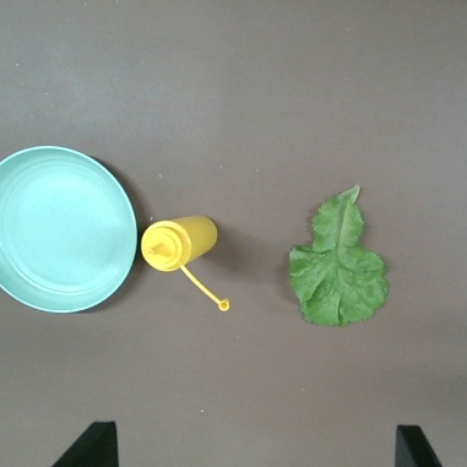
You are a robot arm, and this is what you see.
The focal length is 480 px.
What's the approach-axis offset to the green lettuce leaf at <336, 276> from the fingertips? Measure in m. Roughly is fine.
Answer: 0.41 m
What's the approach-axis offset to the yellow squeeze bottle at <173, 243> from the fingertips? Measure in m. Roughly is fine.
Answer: 0.27 m
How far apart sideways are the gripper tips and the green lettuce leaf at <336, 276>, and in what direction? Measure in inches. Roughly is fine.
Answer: Right: 3 in
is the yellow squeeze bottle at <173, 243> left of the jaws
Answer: Yes
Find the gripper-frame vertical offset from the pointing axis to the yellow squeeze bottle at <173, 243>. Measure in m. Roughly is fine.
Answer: Up: 0.05 m
